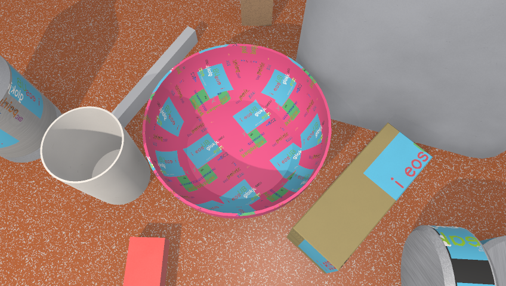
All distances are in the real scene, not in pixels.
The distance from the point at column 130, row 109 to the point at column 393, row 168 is 247 mm.
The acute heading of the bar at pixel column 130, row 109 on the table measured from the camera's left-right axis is 57 deg.
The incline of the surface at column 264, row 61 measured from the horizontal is 80 deg.
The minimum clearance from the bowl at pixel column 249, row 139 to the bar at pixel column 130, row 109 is 41 mm.
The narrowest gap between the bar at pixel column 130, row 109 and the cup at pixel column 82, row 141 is 14 mm.
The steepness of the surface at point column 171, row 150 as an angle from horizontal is 54 deg.
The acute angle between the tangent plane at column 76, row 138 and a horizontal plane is 88 deg.
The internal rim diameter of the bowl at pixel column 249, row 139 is 149 mm.
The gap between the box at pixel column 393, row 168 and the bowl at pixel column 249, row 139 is 12 mm.
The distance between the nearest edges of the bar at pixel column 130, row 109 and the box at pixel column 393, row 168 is 192 mm.
